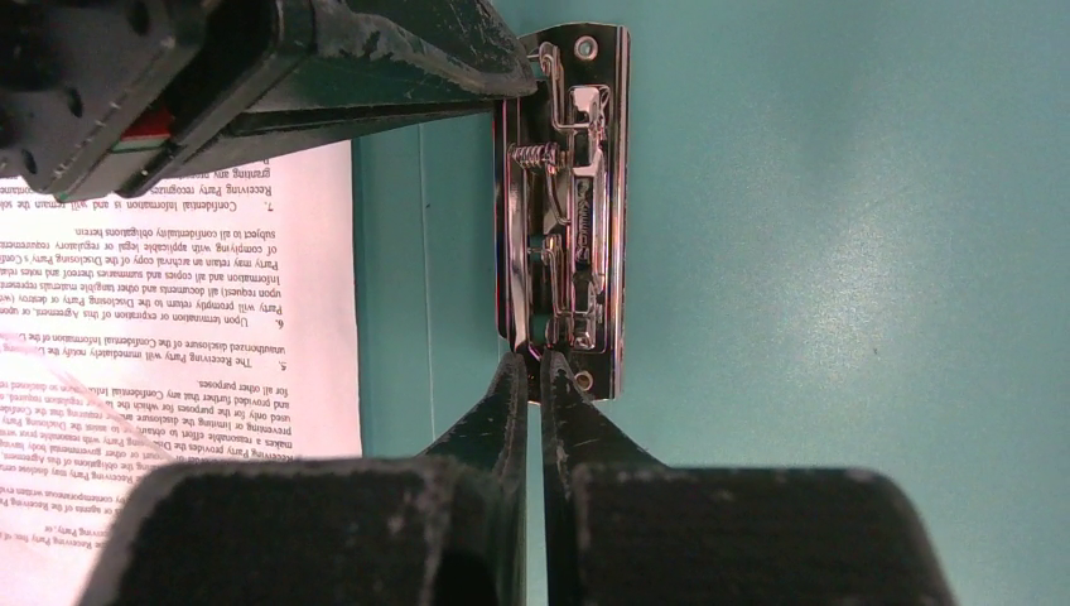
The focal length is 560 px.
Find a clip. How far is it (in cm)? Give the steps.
Location: (568, 215)
Endpoints: (494, 209), (624, 211)
Apparent span = √((624 - 494)² + (211 - 209)²) = 130 px
True span ≈ 3.4 cm
Distance = focal length × true span / apparent span = 560 × 3.4 / 130 = 14.6 cm
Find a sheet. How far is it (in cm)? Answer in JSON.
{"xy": [177, 316], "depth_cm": 17.2}
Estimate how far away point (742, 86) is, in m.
0.138
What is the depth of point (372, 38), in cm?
7.6
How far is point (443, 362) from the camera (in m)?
0.163
